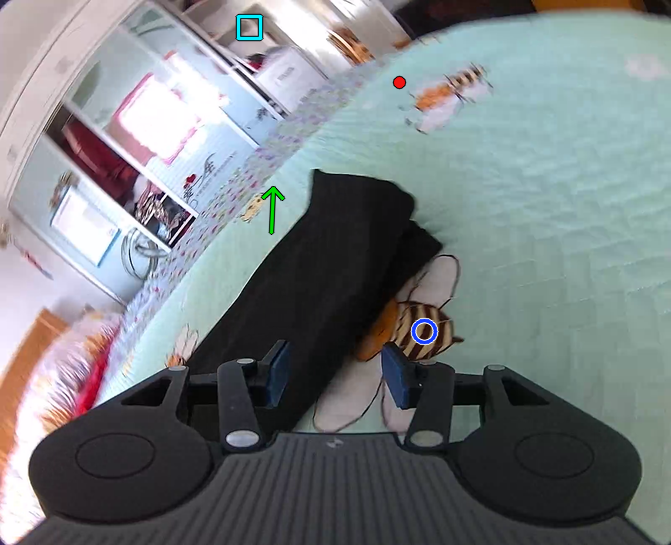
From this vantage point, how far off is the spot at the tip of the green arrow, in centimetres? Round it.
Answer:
64
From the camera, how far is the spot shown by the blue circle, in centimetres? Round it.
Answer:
18
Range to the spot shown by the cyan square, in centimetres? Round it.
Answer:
196
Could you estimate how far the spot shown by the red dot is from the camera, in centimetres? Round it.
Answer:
55
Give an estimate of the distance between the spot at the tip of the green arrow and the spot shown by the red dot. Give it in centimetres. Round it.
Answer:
35
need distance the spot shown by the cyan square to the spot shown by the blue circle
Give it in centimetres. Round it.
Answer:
289
